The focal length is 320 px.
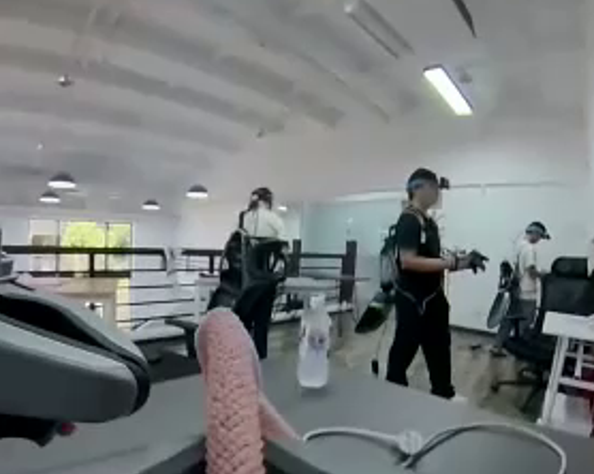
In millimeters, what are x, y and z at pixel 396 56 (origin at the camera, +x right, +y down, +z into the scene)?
(990, -1736, 2953)

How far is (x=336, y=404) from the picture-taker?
60.8cm

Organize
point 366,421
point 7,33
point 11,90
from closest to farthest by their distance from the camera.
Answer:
point 366,421
point 7,33
point 11,90

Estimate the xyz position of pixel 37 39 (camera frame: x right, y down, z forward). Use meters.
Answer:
(-2.840, -2.404, 2.696)

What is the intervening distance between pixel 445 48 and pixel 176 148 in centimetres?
465.8

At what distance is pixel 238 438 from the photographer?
0.078m

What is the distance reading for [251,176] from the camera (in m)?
6.131

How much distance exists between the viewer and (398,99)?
515.8 cm

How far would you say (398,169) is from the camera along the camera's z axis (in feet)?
18.601

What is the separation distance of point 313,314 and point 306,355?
93 millimetres

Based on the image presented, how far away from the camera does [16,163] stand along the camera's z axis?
431.7cm

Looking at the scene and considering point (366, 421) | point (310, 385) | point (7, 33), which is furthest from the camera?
point (7, 33)

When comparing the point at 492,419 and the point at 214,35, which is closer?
the point at 492,419

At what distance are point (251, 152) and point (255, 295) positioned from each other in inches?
210.98

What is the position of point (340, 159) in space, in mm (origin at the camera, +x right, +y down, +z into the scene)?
(833, -1461, 6079)

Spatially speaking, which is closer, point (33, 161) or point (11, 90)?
point (11, 90)

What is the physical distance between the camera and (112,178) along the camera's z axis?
5120 millimetres

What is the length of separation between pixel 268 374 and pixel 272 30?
12.307 ft

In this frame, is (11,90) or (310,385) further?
(11,90)

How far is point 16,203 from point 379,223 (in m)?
6.467

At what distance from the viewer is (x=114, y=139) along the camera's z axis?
510.2cm

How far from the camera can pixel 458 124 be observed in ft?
16.596

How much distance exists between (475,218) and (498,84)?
79.21 inches
